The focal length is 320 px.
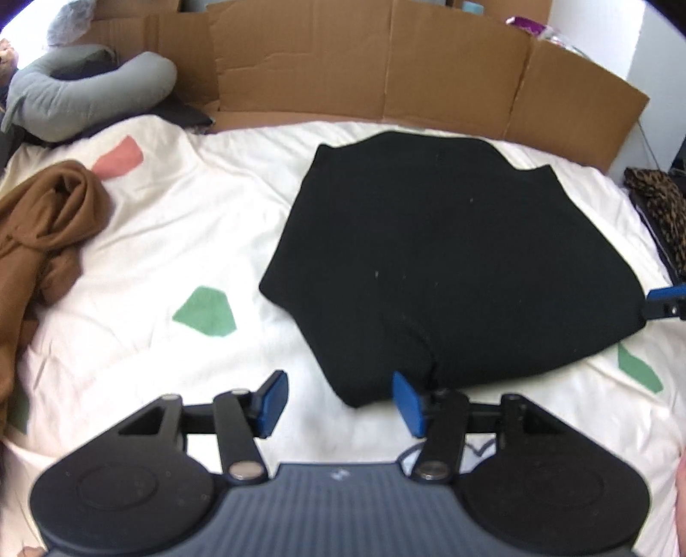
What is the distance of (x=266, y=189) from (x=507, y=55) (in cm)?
41.2

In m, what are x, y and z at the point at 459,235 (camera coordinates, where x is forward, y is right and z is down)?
(0.232, 0.092, -0.051)

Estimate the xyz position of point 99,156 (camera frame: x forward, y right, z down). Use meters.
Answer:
(0.256, -0.278, -0.167)

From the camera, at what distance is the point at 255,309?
22.0 cm

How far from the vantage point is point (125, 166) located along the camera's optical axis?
27.0 cm

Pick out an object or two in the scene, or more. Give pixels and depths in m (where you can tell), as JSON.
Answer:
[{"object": "white patterned bedding", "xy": [172, 223], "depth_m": 0.263}, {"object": "black garment", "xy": [450, 257], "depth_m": 0.222}, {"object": "crumpled brown garment", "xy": [43, 223]}, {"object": "cardboard wall", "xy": [386, 64], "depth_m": 0.381}, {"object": "grey neck pillow", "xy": [86, 94]}]

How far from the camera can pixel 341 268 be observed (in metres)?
0.21

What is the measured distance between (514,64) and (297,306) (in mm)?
478

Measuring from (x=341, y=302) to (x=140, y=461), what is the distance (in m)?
0.16

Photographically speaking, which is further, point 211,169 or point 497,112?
point 497,112

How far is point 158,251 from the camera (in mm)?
243

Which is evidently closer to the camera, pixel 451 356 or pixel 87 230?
pixel 451 356

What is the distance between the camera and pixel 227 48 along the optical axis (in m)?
0.37

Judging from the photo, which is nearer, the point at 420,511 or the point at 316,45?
the point at 420,511

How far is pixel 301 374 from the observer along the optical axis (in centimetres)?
19.5

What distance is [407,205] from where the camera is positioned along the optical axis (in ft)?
0.81

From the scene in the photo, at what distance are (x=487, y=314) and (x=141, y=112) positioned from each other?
48.3 centimetres

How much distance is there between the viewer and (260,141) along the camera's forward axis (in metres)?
0.35
